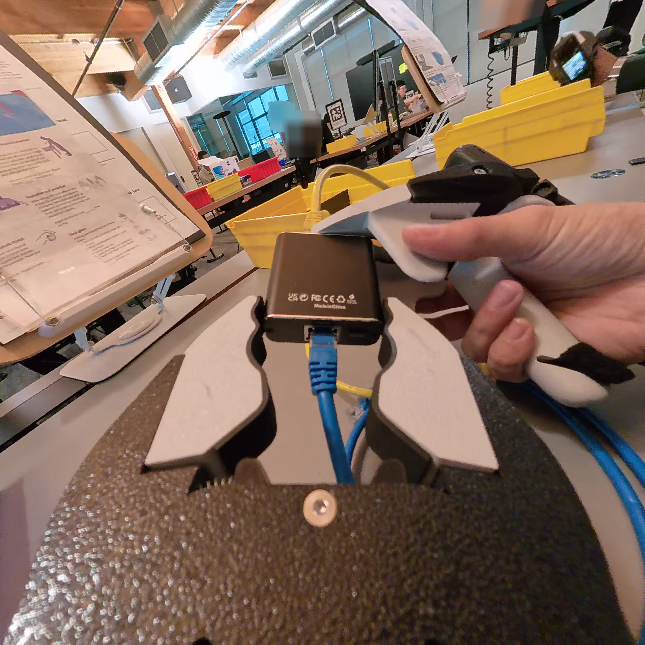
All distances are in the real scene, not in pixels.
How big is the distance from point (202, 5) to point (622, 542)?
18.305 feet

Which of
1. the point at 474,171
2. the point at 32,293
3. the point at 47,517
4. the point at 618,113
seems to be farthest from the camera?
the point at 618,113

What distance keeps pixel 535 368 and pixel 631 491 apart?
2.65 inches

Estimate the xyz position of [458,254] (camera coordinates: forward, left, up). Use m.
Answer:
(0.127, -0.064, 0.032)

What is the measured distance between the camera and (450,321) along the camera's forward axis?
0.174m

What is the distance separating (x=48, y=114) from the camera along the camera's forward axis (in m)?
0.384

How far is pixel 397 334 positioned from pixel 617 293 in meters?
0.109

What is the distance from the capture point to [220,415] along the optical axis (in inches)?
2.75

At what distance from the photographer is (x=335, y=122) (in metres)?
3.951

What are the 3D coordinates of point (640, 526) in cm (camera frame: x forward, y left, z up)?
(11.5, -13.5, -8.7)

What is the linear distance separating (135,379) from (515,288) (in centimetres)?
42.1

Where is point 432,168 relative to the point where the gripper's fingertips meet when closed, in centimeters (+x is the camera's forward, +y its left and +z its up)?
(67.7, -33.5, 45.5)

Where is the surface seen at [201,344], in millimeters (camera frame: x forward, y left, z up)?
(94, 42, -8)

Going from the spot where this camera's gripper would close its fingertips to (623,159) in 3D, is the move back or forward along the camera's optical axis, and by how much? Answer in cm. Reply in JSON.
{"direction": "forward", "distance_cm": 28.5}

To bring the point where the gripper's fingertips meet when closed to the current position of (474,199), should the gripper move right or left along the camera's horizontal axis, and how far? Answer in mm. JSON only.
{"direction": "right", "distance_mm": 82}

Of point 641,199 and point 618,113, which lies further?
point 618,113

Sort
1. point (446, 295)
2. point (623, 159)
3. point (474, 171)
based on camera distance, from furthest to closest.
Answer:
1. point (623, 159)
2. point (446, 295)
3. point (474, 171)

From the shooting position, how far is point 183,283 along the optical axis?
199.6 centimetres

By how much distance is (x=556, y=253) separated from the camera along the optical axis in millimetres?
121

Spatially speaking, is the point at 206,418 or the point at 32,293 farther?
the point at 32,293

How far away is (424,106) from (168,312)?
17.881 ft

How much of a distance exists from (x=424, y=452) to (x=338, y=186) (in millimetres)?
579

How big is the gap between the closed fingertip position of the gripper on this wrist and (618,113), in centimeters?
100.1

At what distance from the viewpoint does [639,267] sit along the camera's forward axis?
0.114 meters

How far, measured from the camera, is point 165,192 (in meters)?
0.449

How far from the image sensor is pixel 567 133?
51.4 cm

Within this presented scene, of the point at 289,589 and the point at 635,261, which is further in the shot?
the point at 635,261
